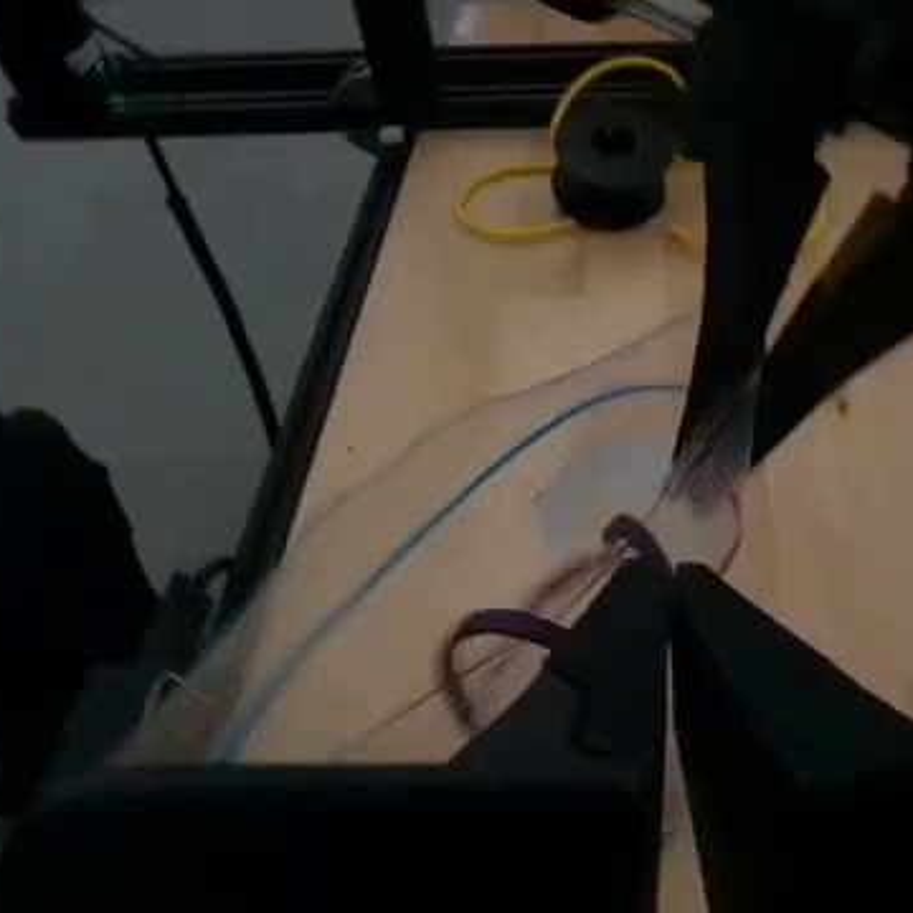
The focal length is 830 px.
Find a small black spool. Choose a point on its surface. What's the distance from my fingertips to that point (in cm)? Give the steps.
Where the fingertips would meet: pixel (656, 599), depth ≈ 10.9 cm
Small black spool: pixel (612, 140), depth ≈ 46.3 cm
Forward = object depth - fingertip depth = 46.3 - 10.9 = 35.4 cm
Right of the fingertips ≈ 1.0 cm
Down from the fingertips ≈ -19.8 cm
Straight-line distance = √(forward² + right² + down²) = √(35.4² + 1.0² + (-19.8)²) = 40.6 cm
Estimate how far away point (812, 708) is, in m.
0.07
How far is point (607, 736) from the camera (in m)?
0.06
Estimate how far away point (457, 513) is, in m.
0.36
